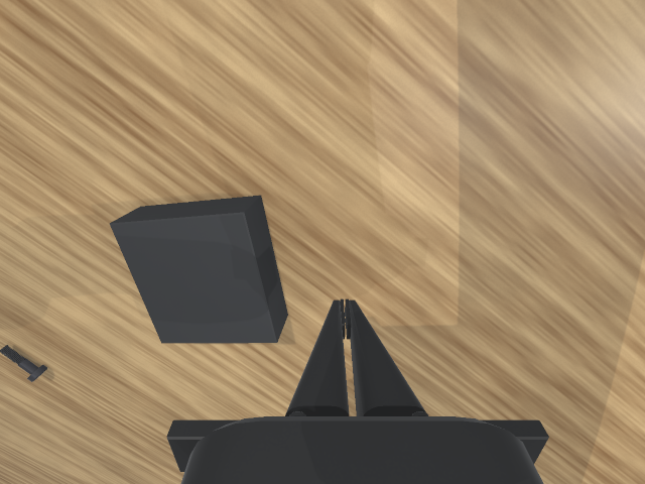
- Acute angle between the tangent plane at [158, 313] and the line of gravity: 90°
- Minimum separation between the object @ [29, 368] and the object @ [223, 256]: 16.7 centimeters
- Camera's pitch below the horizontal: 62°
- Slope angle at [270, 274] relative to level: 90°
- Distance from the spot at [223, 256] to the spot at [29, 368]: 26.0 centimeters
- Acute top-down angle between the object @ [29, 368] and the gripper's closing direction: 48°
